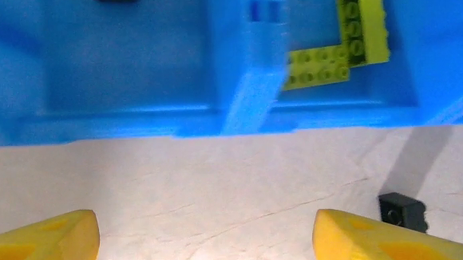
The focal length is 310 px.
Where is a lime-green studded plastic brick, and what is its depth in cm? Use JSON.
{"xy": [364, 33], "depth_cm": 24.9}
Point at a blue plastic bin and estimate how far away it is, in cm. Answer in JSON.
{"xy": [56, 65], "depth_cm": 24.1}
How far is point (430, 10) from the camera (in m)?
0.221
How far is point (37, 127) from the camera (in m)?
0.189
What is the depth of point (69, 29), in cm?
24.3
